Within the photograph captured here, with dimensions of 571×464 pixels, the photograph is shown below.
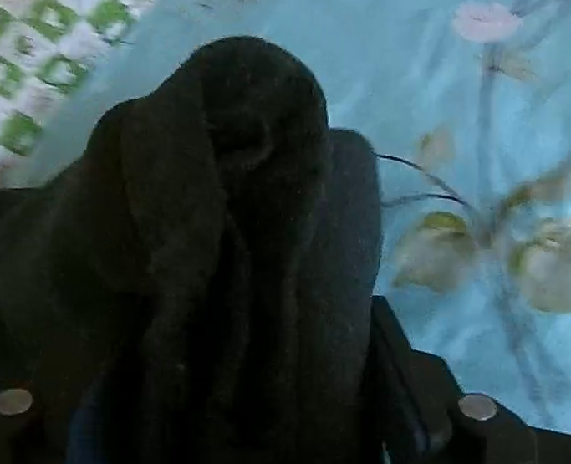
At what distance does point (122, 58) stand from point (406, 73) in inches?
10.70

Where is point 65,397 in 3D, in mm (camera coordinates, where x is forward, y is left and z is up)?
(76, 35, -28)

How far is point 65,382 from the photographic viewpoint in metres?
0.08

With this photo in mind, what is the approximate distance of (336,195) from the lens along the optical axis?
0.362 feet

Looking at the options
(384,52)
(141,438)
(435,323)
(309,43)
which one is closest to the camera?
(141,438)

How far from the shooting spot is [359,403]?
97 mm

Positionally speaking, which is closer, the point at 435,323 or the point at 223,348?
the point at 223,348

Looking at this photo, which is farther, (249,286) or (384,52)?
(384,52)

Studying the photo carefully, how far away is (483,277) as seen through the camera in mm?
154

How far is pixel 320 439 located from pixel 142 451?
3.3 centimetres

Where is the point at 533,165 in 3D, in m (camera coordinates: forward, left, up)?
(0.164, -0.087, 0.021)

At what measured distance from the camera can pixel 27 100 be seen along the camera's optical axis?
0.40m

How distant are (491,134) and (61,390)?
0.17 meters

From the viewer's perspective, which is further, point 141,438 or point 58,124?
point 58,124

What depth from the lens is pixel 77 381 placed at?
80 millimetres

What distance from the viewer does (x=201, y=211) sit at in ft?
0.33

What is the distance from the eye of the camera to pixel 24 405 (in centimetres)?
7.3

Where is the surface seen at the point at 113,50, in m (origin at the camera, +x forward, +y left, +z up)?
(0.418, 0.152, 0.160)

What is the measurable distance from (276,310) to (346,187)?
0.03 meters

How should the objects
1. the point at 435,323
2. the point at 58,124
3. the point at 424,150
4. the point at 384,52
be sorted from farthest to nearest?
the point at 58,124
the point at 384,52
the point at 424,150
the point at 435,323

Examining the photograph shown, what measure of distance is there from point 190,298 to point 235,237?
0.01m

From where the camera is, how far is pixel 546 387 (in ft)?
0.41

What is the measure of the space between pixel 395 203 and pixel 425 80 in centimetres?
6.1
